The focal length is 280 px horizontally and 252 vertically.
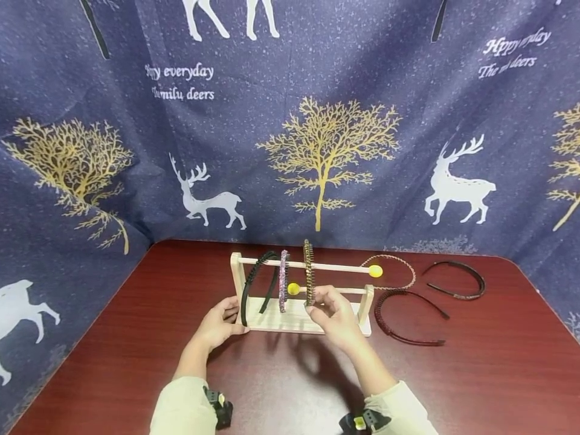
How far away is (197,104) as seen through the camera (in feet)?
1.727

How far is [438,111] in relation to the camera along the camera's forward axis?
1.667ft

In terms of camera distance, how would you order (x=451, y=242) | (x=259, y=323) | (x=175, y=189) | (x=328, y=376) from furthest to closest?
(x=451, y=242)
(x=175, y=189)
(x=259, y=323)
(x=328, y=376)

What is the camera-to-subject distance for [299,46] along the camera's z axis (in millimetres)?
466

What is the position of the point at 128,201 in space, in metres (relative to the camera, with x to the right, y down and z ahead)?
(-0.394, -0.045, 0.703)

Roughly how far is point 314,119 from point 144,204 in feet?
1.603

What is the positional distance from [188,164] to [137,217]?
26.6 cm

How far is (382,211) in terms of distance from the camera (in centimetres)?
67.2

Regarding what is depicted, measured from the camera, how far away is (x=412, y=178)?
0.603 meters

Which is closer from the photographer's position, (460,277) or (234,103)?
(234,103)

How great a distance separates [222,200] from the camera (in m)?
0.699

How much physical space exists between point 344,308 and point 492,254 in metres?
0.561

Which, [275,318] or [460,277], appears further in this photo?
[460,277]

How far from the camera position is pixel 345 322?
1.448 feet

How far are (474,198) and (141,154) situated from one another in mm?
787

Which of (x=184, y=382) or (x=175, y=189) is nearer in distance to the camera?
(x=184, y=382)

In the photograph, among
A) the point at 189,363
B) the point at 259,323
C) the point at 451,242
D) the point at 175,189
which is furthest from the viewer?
the point at 451,242

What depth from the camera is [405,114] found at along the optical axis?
0.547m

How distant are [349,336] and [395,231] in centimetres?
40.1

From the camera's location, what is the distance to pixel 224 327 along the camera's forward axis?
0.529 metres

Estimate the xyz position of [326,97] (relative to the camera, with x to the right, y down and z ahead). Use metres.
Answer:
(0.064, -0.236, 0.498)

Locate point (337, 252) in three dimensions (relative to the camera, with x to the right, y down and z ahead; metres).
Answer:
(0.135, 0.111, 0.795)

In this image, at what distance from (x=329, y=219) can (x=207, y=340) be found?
39.3cm
